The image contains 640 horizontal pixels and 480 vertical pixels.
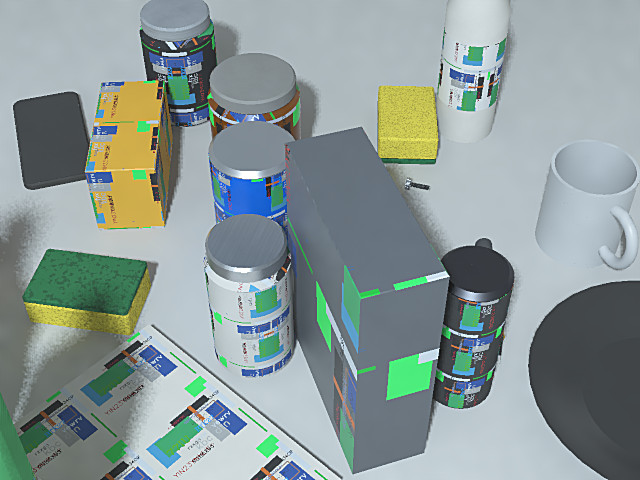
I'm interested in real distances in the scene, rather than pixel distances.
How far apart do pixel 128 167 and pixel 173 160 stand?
0.121 metres

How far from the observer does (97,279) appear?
2.560 ft

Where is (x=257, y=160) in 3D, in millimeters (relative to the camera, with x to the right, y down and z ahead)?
(-51, -65, 767)

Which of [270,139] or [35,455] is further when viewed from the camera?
[270,139]

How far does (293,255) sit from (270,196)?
8.3 centimetres

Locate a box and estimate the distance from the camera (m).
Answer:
(363, 296), 0.549 m

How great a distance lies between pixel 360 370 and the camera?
599 mm

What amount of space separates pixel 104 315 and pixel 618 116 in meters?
0.569

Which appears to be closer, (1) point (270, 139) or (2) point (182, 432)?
(2) point (182, 432)

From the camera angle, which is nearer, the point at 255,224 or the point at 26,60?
the point at 255,224

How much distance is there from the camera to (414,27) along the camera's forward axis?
43.45 inches

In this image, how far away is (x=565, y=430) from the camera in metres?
0.691

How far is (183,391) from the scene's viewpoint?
28.67 inches

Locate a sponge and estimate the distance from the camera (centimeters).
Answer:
[87,291], 77.1 centimeters

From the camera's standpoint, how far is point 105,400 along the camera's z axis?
72.2cm

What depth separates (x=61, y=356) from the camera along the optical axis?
2.508ft

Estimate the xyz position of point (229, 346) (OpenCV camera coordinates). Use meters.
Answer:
(-0.069, 0.082, 0.720)

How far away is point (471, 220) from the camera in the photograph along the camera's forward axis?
875mm
